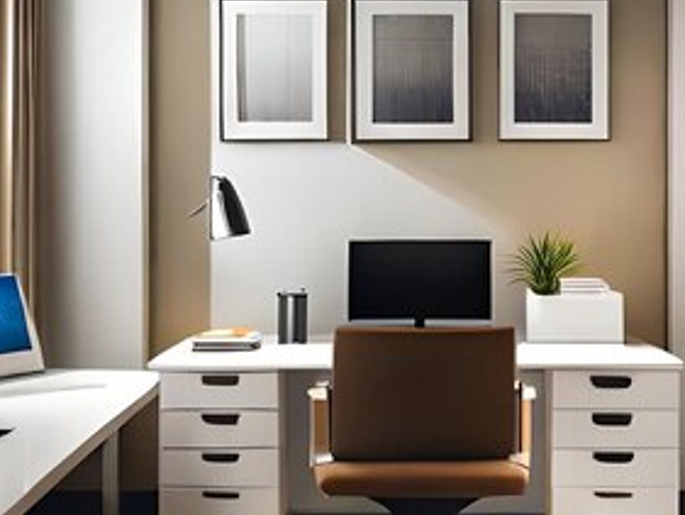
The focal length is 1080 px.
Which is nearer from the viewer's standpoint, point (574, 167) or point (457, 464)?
point (457, 464)

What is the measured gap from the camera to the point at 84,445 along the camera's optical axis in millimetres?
2390

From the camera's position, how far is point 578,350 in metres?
3.63

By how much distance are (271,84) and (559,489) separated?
181 cm

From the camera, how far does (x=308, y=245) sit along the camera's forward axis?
4.09 m

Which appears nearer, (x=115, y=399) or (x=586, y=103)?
(x=115, y=399)

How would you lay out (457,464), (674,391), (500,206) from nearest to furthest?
(457,464), (674,391), (500,206)

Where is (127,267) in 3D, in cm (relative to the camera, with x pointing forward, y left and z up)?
(407, 78, -4)

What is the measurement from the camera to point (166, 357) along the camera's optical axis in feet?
12.0

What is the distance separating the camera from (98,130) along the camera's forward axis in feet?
13.4

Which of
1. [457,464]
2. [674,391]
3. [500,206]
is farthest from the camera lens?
[500,206]

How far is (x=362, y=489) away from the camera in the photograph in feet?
8.92

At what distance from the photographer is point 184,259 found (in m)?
4.16

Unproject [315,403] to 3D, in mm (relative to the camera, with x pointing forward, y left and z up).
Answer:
(2919, 69, -393)

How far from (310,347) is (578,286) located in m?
0.97

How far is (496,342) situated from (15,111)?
2.01m

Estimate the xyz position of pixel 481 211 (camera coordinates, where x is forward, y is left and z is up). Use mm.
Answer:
(4038, -526, 175)

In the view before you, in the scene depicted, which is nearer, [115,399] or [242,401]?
[115,399]

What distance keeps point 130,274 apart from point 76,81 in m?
0.74

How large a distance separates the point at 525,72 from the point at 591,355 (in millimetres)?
1124

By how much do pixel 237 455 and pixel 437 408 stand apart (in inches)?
41.6

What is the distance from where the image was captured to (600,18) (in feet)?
13.0

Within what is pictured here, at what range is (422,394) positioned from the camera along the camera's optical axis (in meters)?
2.70
